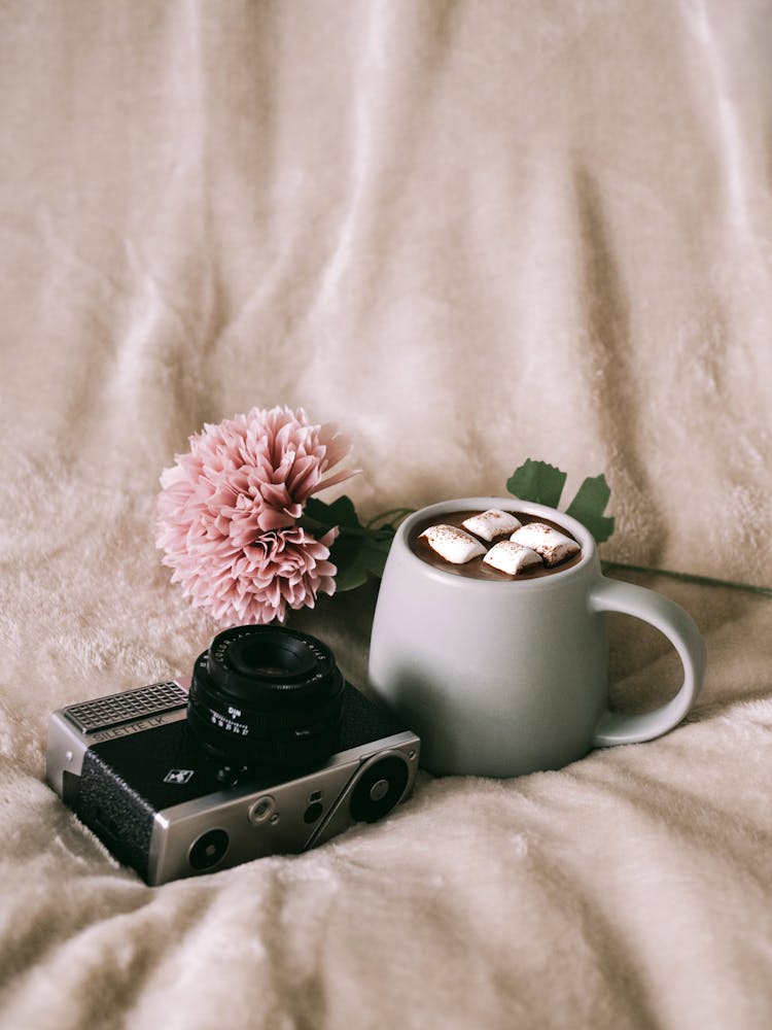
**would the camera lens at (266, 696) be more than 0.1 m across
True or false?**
False.

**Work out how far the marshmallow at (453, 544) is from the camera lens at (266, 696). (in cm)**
10.5 cm.

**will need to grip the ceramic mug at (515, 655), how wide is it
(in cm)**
12.5 cm.

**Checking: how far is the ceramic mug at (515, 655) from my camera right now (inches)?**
25.1 in.

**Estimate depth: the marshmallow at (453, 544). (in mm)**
657 mm.

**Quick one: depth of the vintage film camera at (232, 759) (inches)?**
23.8 in.

